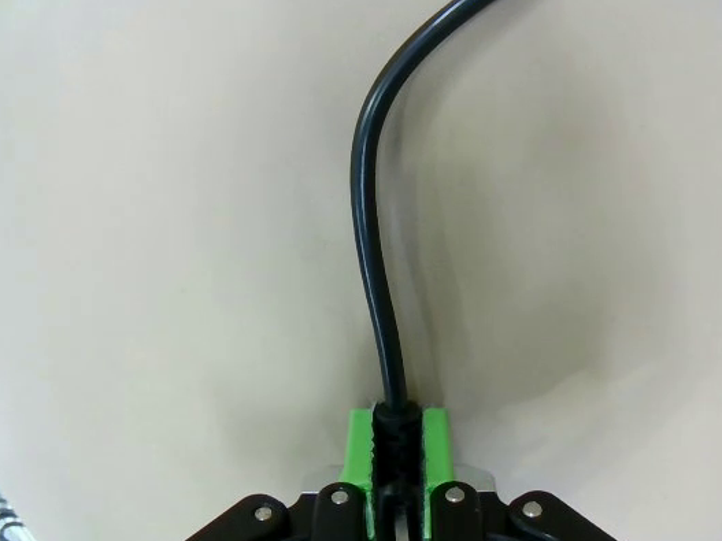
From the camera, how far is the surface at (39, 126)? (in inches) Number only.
5.5
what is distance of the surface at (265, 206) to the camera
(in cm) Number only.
14.0
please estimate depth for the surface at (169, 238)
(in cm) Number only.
14.6
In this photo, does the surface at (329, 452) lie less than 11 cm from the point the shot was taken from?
No.
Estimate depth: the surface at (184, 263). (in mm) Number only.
148
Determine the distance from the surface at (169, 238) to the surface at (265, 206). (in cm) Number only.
3.4
